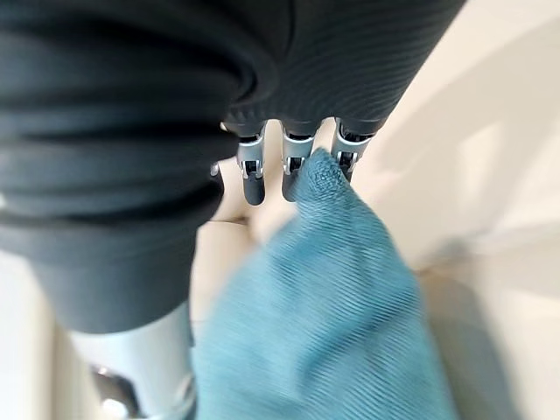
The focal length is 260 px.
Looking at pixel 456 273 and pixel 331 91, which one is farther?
pixel 456 273

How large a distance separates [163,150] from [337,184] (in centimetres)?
8.3

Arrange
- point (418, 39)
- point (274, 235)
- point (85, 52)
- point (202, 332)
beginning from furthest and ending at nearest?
point (202, 332)
point (274, 235)
point (418, 39)
point (85, 52)

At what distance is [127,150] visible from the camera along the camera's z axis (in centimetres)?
4.7

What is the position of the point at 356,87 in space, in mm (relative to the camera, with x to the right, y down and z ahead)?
(23, -38, 75)

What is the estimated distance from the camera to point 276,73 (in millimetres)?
63

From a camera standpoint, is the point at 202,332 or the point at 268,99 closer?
the point at 268,99

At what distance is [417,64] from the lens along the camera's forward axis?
0.069 metres

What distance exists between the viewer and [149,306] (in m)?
0.063

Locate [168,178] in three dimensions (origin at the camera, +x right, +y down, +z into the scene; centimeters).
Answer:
(-2.1, -0.9, 5.4)

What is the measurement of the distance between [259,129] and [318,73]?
0.052 metres

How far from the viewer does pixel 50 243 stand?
5.1 cm

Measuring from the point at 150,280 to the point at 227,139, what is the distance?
3.7 centimetres

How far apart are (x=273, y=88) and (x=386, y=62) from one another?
1.12 inches

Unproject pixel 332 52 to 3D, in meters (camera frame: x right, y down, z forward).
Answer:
(0.013, -0.038, 0.061)

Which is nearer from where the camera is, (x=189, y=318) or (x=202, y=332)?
(x=189, y=318)

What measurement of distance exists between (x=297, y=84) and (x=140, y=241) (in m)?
0.055

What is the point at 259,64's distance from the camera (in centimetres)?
5.8

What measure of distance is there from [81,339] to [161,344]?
1.9cm

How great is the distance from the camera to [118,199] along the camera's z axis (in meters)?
0.051

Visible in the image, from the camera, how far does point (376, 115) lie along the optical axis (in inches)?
3.58

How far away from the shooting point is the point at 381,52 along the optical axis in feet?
0.203

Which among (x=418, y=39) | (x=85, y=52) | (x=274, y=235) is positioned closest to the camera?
(x=85, y=52)
